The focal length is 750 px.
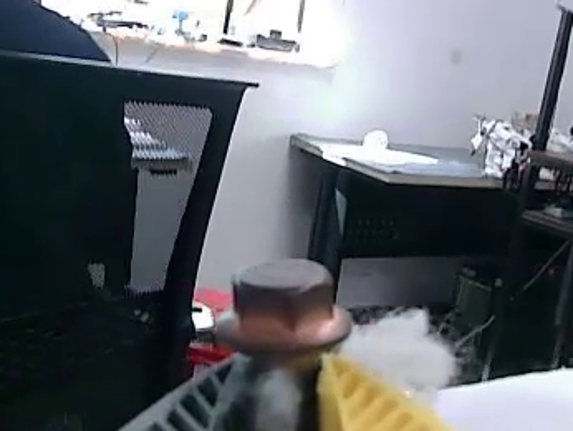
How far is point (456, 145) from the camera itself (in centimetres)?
242.6

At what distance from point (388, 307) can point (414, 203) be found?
429 millimetres

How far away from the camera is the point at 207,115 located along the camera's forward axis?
2.521ft

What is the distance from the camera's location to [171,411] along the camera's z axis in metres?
0.112

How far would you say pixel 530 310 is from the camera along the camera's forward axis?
2.089 m

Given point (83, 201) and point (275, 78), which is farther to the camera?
point (275, 78)

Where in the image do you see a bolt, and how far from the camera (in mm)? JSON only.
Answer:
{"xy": [280, 309], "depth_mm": 111}

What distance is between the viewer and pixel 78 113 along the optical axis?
70.6cm

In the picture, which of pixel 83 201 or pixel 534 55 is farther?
pixel 534 55

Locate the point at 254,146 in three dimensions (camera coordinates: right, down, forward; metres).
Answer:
(-0.094, -0.200, 2.176)

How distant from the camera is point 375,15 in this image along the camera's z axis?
2215mm

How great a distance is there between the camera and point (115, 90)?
2.321ft

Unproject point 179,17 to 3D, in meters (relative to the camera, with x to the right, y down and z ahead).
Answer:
(-0.288, -0.535, 2.041)

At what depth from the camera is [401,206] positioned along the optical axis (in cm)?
216.6

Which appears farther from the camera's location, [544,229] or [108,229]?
[544,229]

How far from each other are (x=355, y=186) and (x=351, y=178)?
0.026 metres

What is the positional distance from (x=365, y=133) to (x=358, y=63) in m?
0.212

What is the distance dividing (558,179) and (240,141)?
0.887 meters
